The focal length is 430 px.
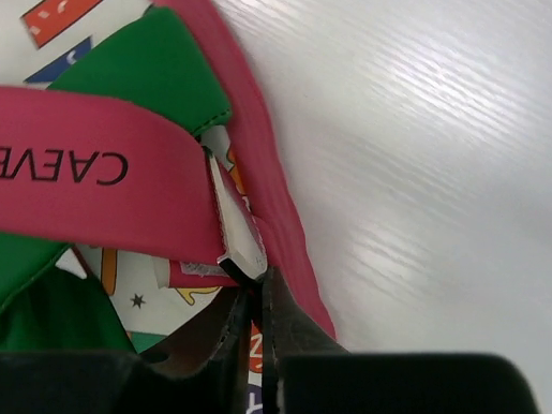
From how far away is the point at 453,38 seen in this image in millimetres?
172

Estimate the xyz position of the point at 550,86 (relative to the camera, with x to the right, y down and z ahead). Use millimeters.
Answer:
(112, -49, 173)

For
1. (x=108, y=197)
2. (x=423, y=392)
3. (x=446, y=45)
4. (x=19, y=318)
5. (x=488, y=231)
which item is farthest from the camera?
(x=488, y=231)

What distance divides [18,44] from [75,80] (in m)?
0.040

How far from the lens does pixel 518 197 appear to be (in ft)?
0.616

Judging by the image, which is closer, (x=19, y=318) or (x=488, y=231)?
(x=19, y=318)

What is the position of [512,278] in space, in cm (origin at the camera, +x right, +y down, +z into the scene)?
(11.2, 3.4, 19.9)

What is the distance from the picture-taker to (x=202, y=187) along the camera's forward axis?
0.429 ft

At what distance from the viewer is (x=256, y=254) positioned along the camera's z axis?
134 mm

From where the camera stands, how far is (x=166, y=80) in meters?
0.141

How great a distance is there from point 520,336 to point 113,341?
0.629ft

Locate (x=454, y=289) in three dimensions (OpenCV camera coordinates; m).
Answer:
(0.087, 0.040, 0.204)

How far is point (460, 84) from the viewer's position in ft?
0.580

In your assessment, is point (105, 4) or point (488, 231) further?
point (488, 231)

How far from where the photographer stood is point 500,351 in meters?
0.211

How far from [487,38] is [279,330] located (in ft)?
0.494

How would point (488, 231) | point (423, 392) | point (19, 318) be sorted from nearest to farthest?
point (423, 392) → point (19, 318) → point (488, 231)

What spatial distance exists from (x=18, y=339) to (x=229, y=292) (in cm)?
8.6

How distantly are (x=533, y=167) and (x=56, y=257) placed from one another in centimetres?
18.9

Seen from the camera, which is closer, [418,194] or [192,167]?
[192,167]

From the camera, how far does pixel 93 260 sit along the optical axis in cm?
17.4

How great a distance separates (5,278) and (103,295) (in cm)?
5.1

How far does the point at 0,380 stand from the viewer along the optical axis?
0.032 meters
